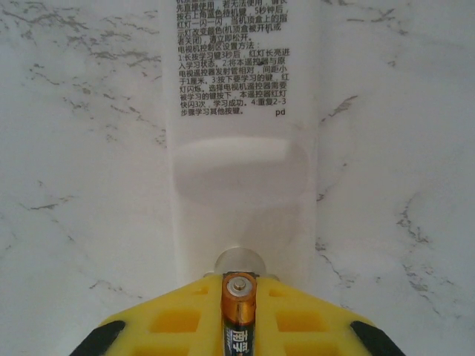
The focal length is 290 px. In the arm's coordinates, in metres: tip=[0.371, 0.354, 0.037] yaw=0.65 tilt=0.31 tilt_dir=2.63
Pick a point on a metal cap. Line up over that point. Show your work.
Metal cap: pixel (239, 285)
Where the gripper would land: (239, 293)
Error right in the image ≈ 0.001 m
Error up in the image ≈ 0.007 m
Image right, in the arm's axes = (cos(yaw), sin(yaw)) = (cos(0.65), sin(0.65)) = (0.796, 0.605)
Image up, in the arm's axes = (-sin(yaw), cos(yaw)) = (-0.605, 0.796)
Move = error right × image right + error up × image up = 0.001 × (0.796, 0.605) + 0.007 × (-0.605, 0.796) = (-0.003, 0.006) m
Target = tip + move = (0.371, 0.354) + (-0.003, 0.006) = (0.368, 0.360) m
Distance to move = √((-0.003)² + 0.006²) = 0.007 m
Already lined up (within 0.02 m)? 0.007 < 0.02, so yes
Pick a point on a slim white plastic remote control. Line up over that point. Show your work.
Slim white plastic remote control: pixel (241, 111)
Where the gripper would land: (239, 293)
Error right in the image ≈ 0.000 m
Error up in the image ≈ 0.056 m
Image right, in the arm's axes = (cos(yaw), sin(yaw)) = (cos(0.65), sin(0.65)) = (0.796, 0.605)
Image up, in the arm's axes = (-sin(yaw), cos(yaw)) = (-0.605, 0.796)
Move = error right × image right + error up × image up = 0.000 × (0.796, 0.605) + 0.056 × (-0.605, 0.796) = (-0.034, 0.045) m
Target = tip + move = (0.371, 0.354) + (-0.034, 0.045) = (0.337, 0.399) m
Distance to move = √((-0.034)² + 0.045²) = 0.056 m
Already lined up (within 0.02 m)? 0.056 ≥ 0.02, so no
